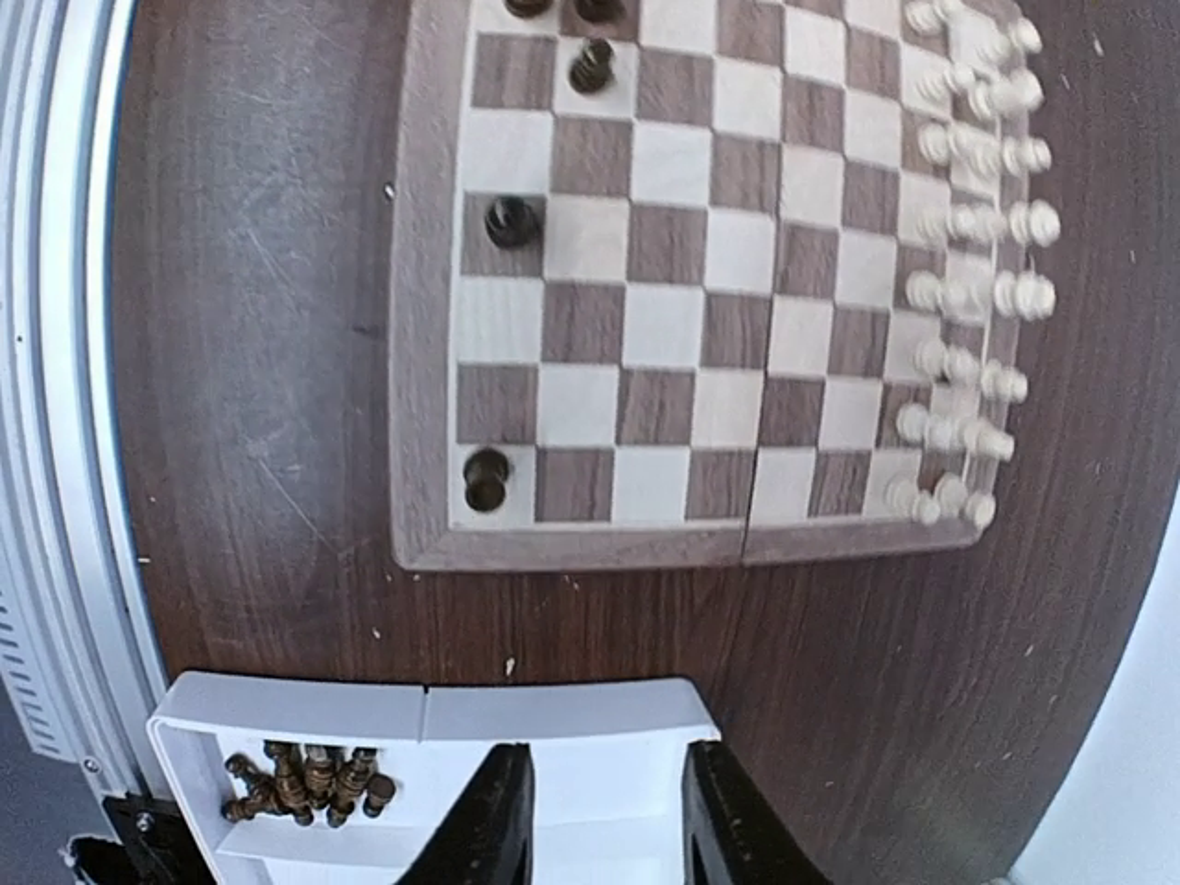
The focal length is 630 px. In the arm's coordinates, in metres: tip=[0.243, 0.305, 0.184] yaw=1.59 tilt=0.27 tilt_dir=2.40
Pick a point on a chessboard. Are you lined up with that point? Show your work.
Chessboard: pixel (683, 373)
Going straight down, the gripper lands at: (533, 497)
Error right in the image ≈ 0.058 m
Error up in the image ≈ 0.046 m
Image right, in the arm's axes = (cos(yaw), sin(yaw)) = (cos(1.59), sin(1.59)) = (-0.019, 1.000)
Image up, in the arm's axes = (-sin(yaw), cos(yaw)) = (-1.000, -0.019)
Move = error right * image right + error up * image up = 0.058 * (-0.019, 1.000) + 0.046 * (-1.000, -0.019) = (-0.047, 0.057) m
Target = tip + move = (0.243, 0.305) + (-0.047, 0.057) = (0.196, 0.362) m
Length of the move = sqrt((-0.047)^2 + 0.057^2) = 0.074 m
Lined up (within 0.02 m)? 0.074 >= 0.02, so no
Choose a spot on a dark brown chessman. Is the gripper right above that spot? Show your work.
Dark brown chessman: pixel (592, 72)
Going straight down, the gripper lands at: (533, 497)
Error right in the image ≈ 0.024 m
Error up in the image ≈ 0.156 m
Image right, in the arm's axes = (cos(yaw), sin(yaw)) = (cos(1.59), sin(1.59)) = (-0.019, 1.000)
Image up, in the arm's axes = (-sin(yaw), cos(yaw)) = (-1.000, -0.019)
Move = error right * image right + error up * image up = 0.024 * (-0.019, 1.000) + 0.156 * (-1.000, -0.019) = (-0.156, 0.021) m
Target = tip + move = (0.243, 0.305) + (-0.156, 0.021) = (0.087, 0.326) m
Length of the move = sqrt((-0.156)^2 + 0.021^2) = 0.157 m
Lined up (within 0.02 m)? 0.157 >= 0.02, so no
